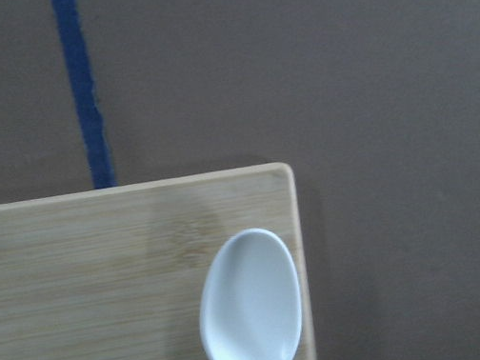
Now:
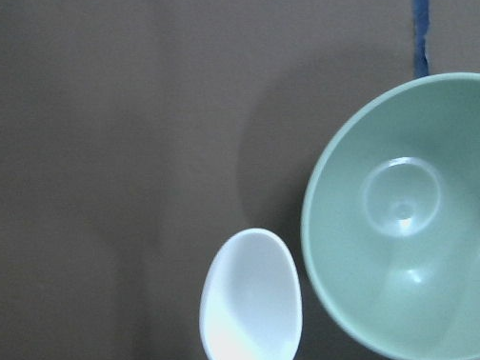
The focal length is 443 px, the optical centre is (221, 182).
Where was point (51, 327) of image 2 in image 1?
out of view
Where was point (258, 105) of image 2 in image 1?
out of view
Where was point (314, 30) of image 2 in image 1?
out of view
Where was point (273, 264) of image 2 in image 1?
moved
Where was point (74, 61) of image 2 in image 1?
out of view
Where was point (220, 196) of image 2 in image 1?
out of view
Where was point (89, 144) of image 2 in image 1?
out of view
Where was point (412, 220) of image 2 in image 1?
out of view
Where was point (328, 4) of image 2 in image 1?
out of view
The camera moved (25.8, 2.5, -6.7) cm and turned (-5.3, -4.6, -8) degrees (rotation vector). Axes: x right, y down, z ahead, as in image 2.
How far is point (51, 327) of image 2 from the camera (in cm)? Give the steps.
In image 1: out of view, so can't triangulate
Depth by eye ≈ 26.6 cm
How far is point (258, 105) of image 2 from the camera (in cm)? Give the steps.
In image 1: out of view, so can't triangulate
Depth by eye ≈ 25.1 cm
